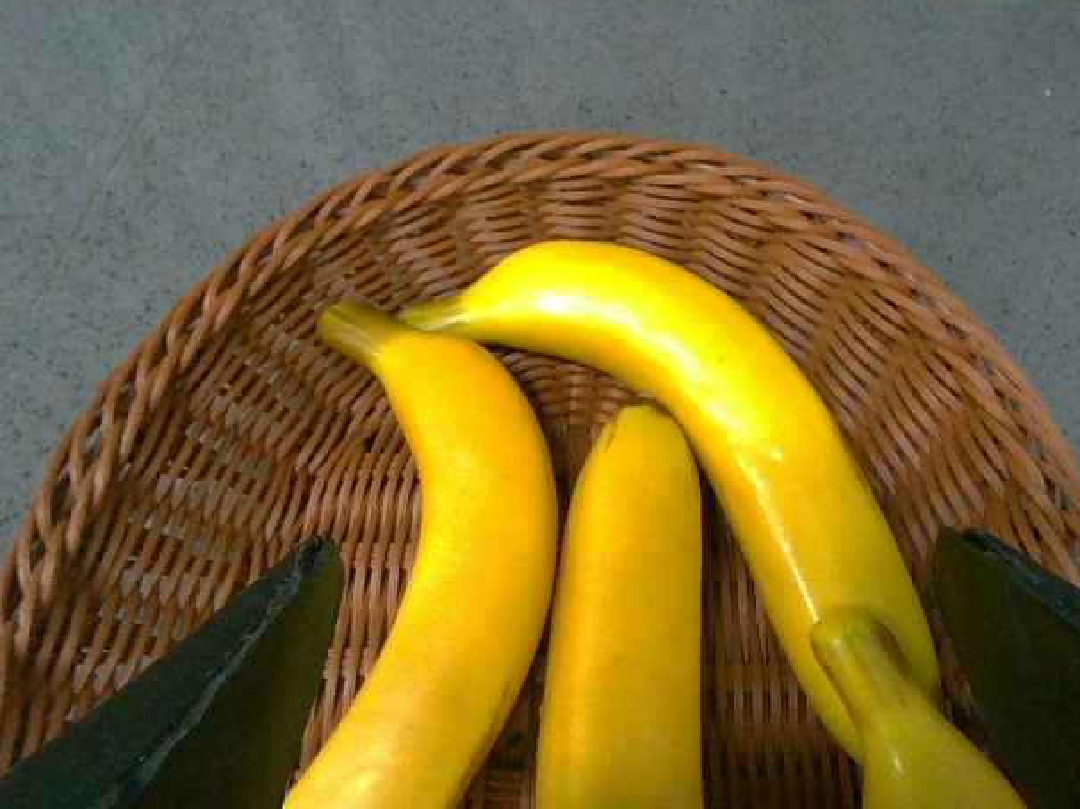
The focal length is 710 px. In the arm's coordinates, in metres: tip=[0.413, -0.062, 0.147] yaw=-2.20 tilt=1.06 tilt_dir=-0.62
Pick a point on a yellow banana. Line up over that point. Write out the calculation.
Yellow banana: pixel (621, 711)
Spot straight below the gripper: (592, 656)
Error right in the image ≈ 0.007 m
Error up in the image ≈ -0.012 m
Image right, in the arm's axes = (cos(yaw), sin(yaw)) = (cos(-2.20), sin(-2.20)) = (-0.589, -0.808)
Image up, in the arm's axes = (-sin(yaw), cos(yaw)) = (0.808, -0.589)
Move = error right · image right + error up · image up = 0.007 · (-0.589, -0.808) + (-0.012) · (0.808, -0.589) = (-0.014, 0.001) m
New position = tip + move = (0.413, -0.062) + (-0.014, 0.001) = (0.399, -0.061) m
Length of the move = √((-0.014)² + 0.001²) = 0.014 m
Lined up before moving (within 0.02 m)? 0.014 < 0.02, so yes
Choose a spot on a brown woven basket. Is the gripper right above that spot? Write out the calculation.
Brown woven basket: pixel (232, 442)
Spot straight below the gripper: (592, 656)
Error right in the image ≈ -0.105 m
Error up in the image ≈ 0.061 m
Image right, in the arm's axes = (cos(yaw), sin(yaw)) = (cos(-2.20), sin(-2.20)) = (-0.589, -0.808)
Image up, in the arm's axes = (-sin(yaw), cos(yaw)) = (0.808, -0.589)
Move = error right · image right + error up · image up = -0.105 · (-0.589, -0.808) + 0.061 · (0.808, -0.589) = (0.111, 0.049) m
New position = tip + move = (0.413, -0.062) + (0.111, 0.049) = (0.524, -0.013) m
Length of the move = √(0.111² + 0.049²) = 0.121 m
Lined up (within 0.02 m)? 0.121 ≥ 0.02, so no
